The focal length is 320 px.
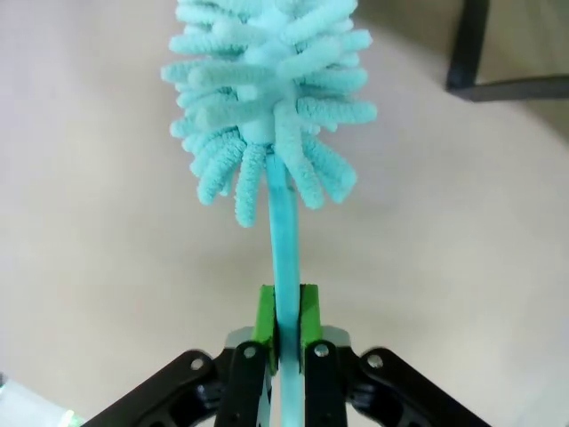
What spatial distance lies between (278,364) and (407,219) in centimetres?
13.3

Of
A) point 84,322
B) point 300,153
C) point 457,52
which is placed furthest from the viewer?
point 84,322

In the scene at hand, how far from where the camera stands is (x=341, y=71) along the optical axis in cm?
9.7

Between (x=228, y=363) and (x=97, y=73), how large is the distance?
195 millimetres

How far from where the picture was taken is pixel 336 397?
77mm

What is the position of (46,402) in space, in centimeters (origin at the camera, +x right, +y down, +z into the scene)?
(-28.5, 21.9, 26.1)

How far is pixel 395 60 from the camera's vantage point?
178 mm

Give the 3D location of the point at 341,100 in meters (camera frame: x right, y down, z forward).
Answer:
(0.019, -0.039, 0.101)

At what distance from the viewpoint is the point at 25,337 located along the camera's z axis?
234mm

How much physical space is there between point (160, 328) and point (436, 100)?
25.7 cm

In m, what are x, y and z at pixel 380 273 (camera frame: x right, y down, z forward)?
(0.067, 0.038, 0.218)

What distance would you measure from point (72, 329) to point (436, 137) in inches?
12.89

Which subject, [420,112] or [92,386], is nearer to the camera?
[420,112]

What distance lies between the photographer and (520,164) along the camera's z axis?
0.645 feet

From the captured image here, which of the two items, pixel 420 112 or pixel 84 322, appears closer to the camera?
pixel 420 112

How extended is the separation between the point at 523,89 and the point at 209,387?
0.177m

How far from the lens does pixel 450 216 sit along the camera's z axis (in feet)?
0.678

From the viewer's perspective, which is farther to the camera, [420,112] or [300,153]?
[420,112]

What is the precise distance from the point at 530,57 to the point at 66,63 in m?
0.343

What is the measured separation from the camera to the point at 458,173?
0.198 meters

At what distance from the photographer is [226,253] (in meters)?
0.211

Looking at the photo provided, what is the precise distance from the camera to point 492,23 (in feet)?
0.547

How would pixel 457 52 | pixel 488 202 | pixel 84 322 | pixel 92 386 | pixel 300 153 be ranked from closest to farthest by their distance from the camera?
1. pixel 300 153
2. pixel 457 52
3. pixel 488 202
4. pixel 84 322
5. pixel 92 386
